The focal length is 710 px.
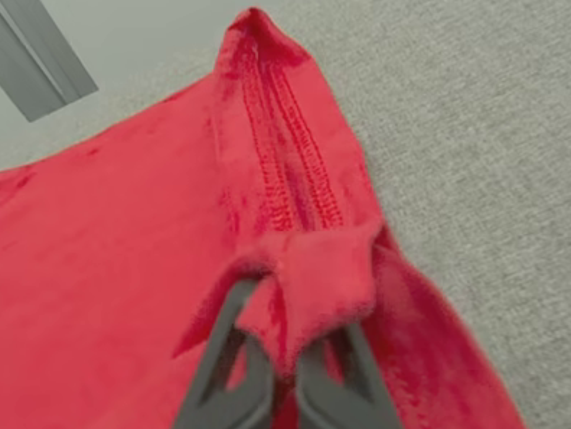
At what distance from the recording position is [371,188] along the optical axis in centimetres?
19.7

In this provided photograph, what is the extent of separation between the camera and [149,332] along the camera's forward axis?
0.606ft

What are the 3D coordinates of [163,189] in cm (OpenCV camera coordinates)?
(-3.9, -0.8, 23.0)

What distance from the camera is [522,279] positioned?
0.523 feet

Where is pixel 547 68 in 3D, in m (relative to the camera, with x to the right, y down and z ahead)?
(0.076, -0.042, 0.209)

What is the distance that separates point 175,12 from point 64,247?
0.43m

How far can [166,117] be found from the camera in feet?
0.87

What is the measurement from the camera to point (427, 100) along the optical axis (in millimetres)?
220

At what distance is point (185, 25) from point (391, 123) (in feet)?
1.47

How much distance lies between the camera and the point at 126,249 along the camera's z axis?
21.5 centimetres

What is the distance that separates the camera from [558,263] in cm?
15.9

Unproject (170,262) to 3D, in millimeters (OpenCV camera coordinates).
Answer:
(-32, 14, 202)

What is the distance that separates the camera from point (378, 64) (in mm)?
248

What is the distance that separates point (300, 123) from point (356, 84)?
30mm

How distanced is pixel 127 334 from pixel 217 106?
0.280 feet

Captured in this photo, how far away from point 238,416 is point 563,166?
13.0 centimetres

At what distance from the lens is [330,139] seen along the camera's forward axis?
0.21 meters
